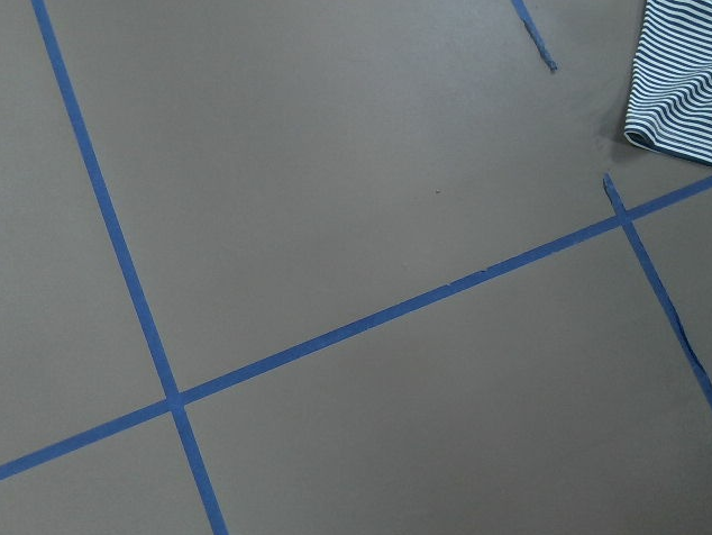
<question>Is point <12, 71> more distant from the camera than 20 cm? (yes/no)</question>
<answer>yes</answer>
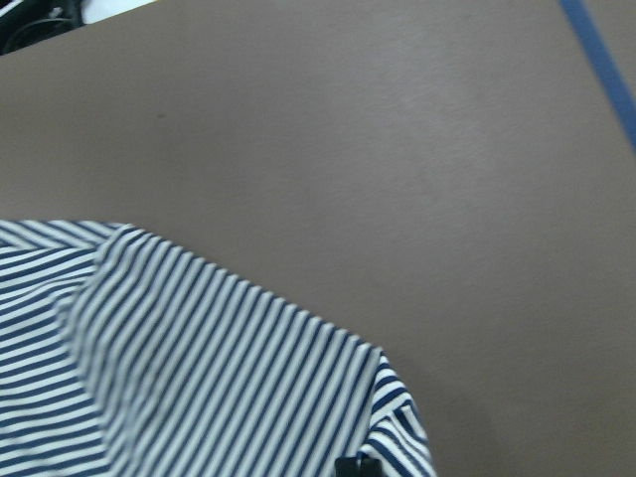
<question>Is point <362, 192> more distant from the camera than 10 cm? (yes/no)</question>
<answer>yes</answer>
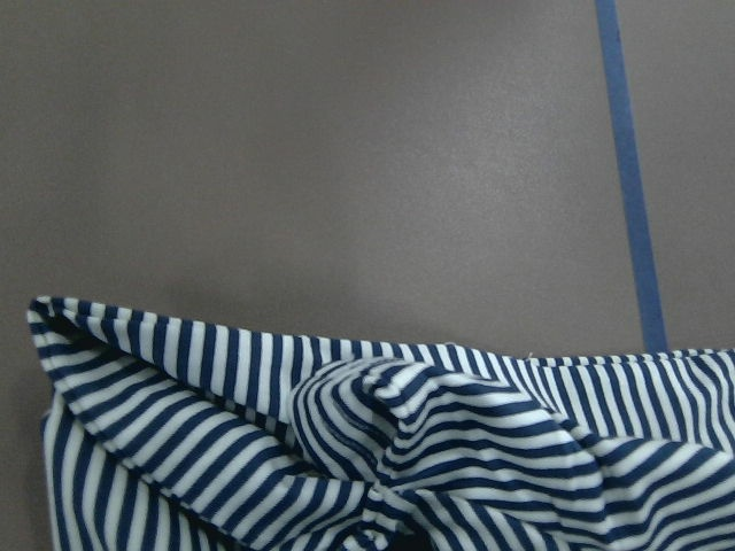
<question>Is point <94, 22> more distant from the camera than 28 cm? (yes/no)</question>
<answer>no</answer>
